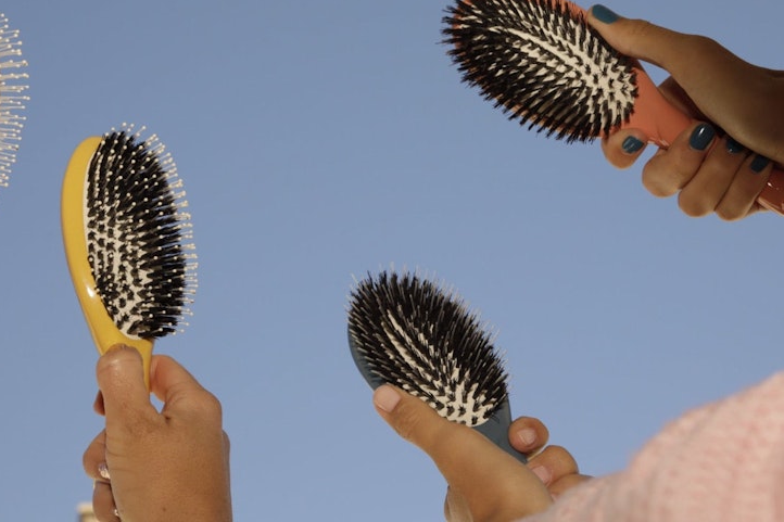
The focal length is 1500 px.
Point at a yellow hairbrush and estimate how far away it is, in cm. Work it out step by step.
Location: (127, 240)
Opposite edges: (114, 131), (144, 379)
Span in pixels = sqrt((144 - 114)**2 + (379 - 131)**2) = 250 px
Actual span ~ 11.4 cm
Distance = focal length * actual span / span in pixels = 1500 * 11.4 / 250 = 68.4 cm
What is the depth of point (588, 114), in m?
0.766
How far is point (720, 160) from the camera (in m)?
0.820
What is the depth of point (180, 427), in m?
0.646
